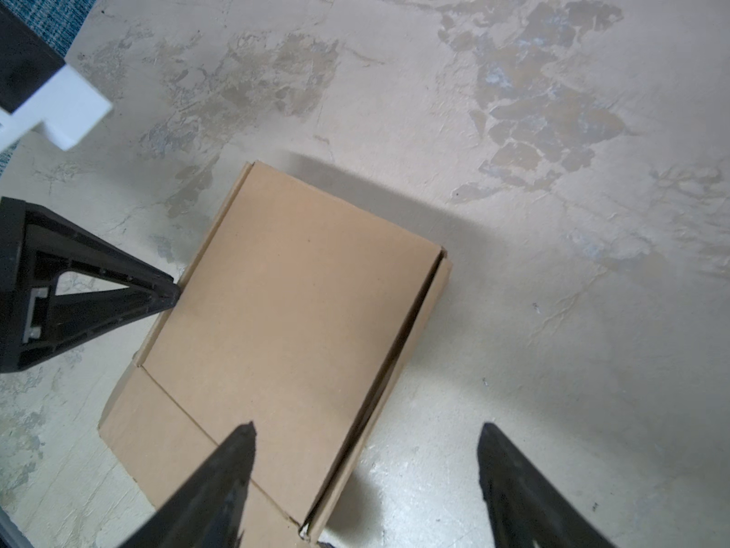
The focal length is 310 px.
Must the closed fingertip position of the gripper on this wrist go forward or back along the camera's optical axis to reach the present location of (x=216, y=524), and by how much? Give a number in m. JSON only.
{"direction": "back", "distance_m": 0.017}

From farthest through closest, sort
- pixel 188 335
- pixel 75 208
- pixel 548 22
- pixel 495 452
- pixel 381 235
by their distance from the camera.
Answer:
pixel 75 208, pixel 548 22, pixel 188 335, pixel 381 235, pixel 495 452

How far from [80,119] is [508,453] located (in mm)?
205

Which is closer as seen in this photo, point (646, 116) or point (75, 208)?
point (646, 116)

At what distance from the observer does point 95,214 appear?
13.00 inches

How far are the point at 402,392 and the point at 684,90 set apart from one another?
255mm

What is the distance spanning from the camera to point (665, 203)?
18.4 centimetres

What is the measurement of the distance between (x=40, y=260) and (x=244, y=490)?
147 millimetres

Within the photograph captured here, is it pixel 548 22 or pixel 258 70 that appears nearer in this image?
pixel 548 22

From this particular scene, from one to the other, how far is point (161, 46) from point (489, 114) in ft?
1.27

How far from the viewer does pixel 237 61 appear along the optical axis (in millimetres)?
318

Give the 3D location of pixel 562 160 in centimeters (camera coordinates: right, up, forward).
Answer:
(13.3, 7.1, 20.6)

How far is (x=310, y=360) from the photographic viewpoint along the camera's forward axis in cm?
17.3

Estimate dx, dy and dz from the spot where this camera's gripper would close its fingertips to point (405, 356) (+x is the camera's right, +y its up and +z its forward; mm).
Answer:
(22, 9, 65)

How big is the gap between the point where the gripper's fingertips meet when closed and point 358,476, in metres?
0.13

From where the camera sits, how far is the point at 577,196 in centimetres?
19.9

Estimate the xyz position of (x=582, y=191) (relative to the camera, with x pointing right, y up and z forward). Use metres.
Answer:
(0.141, 0.050, 0.199)

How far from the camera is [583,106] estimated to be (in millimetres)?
210

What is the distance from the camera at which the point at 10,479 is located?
0.932 feet

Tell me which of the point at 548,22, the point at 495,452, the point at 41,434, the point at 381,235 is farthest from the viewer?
the point at 41,434

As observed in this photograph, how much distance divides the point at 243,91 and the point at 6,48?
208mm

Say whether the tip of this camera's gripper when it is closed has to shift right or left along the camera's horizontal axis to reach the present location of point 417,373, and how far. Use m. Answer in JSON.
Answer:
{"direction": "right", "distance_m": 0.036}

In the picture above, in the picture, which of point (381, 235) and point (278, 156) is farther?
point (278, 156)

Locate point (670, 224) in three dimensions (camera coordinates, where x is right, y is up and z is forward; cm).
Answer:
(18.1, 2.7, 18.2)

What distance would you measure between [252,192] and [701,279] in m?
0.27

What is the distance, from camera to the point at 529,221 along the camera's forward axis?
0.669 ft

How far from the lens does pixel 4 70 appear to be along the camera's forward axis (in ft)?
0.40
